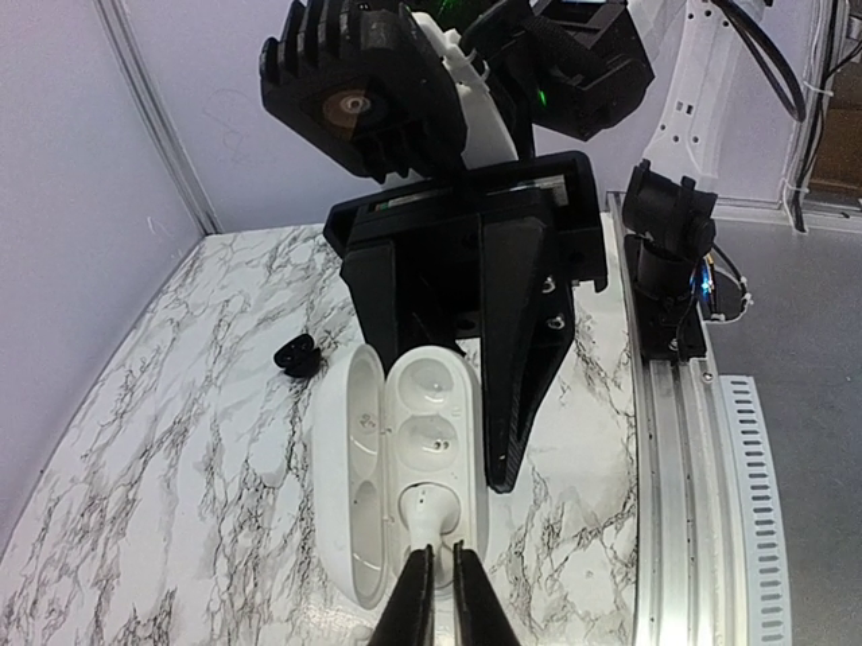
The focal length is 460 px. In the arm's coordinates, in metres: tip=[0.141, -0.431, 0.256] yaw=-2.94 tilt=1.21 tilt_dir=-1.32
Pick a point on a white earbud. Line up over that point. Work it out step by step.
White earbud: pixel (424, 506)
Spot straight below the gripper: below the image
Offset right in the image: about -0.004 m
Offset up in the image: about 0.015 m
Image right, in the arm's axes = (cos(yaw), sin(yaw)) = (cos(-2.94), sin(-2.94)) = (-0.980, -0.200)
Image up, in the arm's axes = (-sin(yaw), cos(yaw)) = (0.200, -0.980)
Move = offset right * image right + offset up * image up = -0.004 * (-0.980, -0.200) + 0.015 * (0.200, -0.980) = (0.007, -0.014) m
Goal = tip + move = (0.141, -0.431) + (0.007, -0.014) = (0.148, -0.445) m
Length of the move = sqrt(0.007^2 + (-0.014)^2) = 0.016 m
Lined up before the move (within 0.02 m)? 0.016 < 0.02, so yes
